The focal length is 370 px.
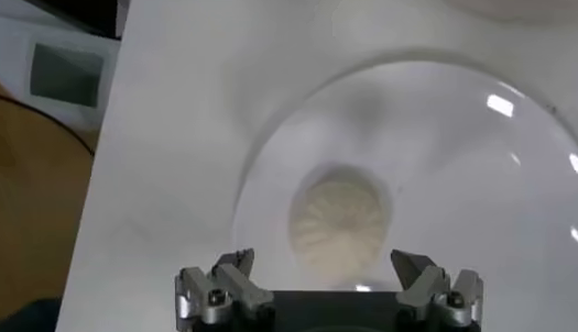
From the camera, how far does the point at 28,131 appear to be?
1.185 m

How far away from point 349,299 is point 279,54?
0.794 feet

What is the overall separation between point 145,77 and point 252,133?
111mm

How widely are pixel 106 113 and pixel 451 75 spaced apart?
1.012ft

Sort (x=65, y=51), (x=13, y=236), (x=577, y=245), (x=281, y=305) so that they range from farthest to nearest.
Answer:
(x=13, y=236)
(x=65, y=51)
(x=577, y=245)
(x=281, y=305)

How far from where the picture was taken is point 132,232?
32.9cm

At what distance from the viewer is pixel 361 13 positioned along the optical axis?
336 mm

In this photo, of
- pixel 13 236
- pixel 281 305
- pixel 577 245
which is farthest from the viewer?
pixel 13 236

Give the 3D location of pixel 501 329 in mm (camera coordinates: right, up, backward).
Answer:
(184, -141, -301)

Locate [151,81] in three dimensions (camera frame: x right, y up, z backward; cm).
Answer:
(-12.5, 7.7, -34.0)

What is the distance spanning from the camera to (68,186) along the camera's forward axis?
1164 mm

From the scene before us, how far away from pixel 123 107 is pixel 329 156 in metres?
0.192

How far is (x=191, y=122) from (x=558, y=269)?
1.146 ft

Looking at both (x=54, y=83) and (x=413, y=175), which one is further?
(x=54, y=83)

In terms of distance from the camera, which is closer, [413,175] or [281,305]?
[281,305]

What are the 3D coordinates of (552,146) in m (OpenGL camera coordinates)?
(0.226, 0.017, -0.301)

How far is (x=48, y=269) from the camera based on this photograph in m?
1.149

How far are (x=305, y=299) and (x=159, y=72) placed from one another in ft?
0.863

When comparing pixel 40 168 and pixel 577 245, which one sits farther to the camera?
pixel 40 168

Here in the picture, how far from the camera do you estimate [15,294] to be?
115.0 cm

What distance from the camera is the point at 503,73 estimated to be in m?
0.324

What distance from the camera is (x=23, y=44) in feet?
3.008

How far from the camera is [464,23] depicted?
330mm
